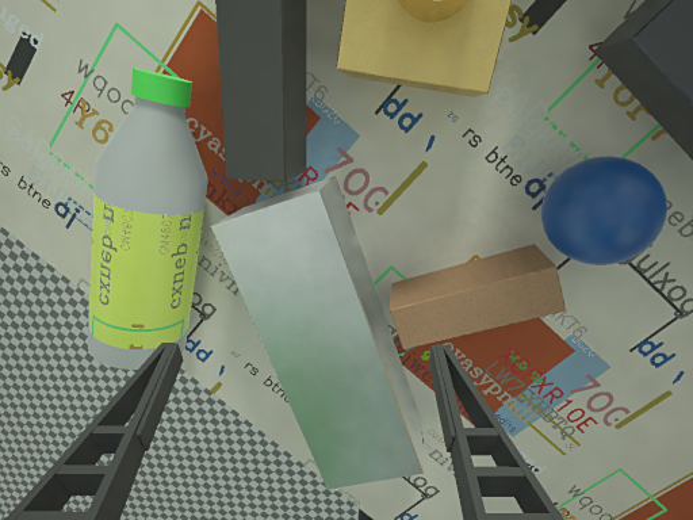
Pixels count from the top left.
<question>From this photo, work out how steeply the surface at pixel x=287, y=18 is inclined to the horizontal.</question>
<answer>88°</answer>
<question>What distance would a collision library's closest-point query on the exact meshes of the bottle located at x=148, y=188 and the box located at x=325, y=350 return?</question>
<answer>0.016 m</answer>
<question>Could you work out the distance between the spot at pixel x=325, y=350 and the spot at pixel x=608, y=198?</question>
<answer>0.164 m</answer>
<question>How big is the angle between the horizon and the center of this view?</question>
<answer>70°</answer>
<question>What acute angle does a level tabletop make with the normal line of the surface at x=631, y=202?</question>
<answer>69°</answer>
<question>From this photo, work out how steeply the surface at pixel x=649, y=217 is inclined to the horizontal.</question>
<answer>24°</answer>
